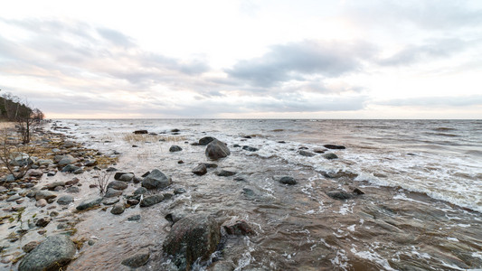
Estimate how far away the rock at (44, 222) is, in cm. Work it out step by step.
Opposite edges: (35, 224), (51, 220)
Actual span ≈ 39.9 cm
Span in pixels = √((51 − 35)² + (224 − 220)²) = 16 px
Focal length ≈ 180 px
Depth = focal length × actual span ÷ span in pixels = 180 × 39.9 ÷ 16 = 448.9 cm
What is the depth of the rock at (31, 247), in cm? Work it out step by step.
Opposite edges: (24, 252), (38, 241)
Actual span ≈ 35.4 cm
Span in pixels = √((38 − 24)² + (252 − 241)²) = 18 px
Depth = focal length × actual span ÷ span in pixels = 180 × 35.4 ÷ 18 = 354.0 cm
